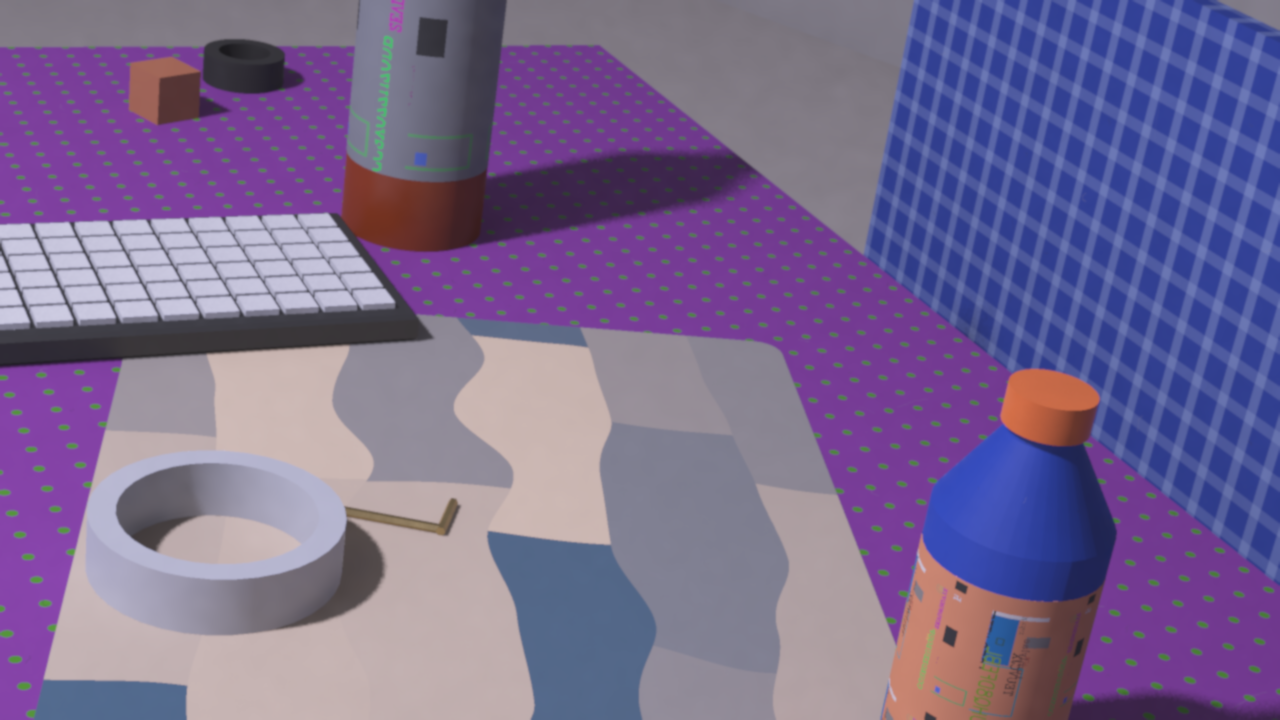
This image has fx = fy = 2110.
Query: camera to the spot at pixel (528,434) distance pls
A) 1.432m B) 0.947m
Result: B)
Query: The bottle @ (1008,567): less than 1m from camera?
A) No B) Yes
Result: B)
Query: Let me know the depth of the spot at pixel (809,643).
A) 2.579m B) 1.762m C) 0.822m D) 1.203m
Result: C)
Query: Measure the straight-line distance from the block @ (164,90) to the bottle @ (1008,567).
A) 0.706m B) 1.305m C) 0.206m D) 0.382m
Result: A)
